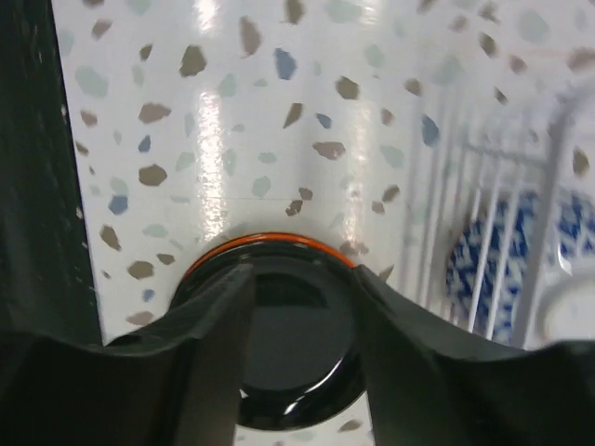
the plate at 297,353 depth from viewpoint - 27.2 cm.
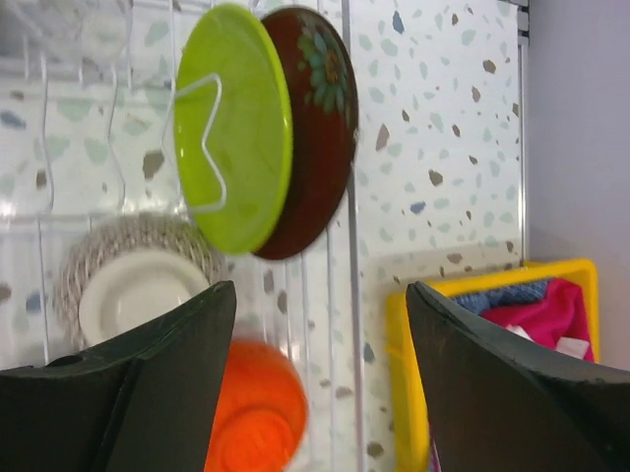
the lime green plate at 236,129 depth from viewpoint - 22.1 cm.
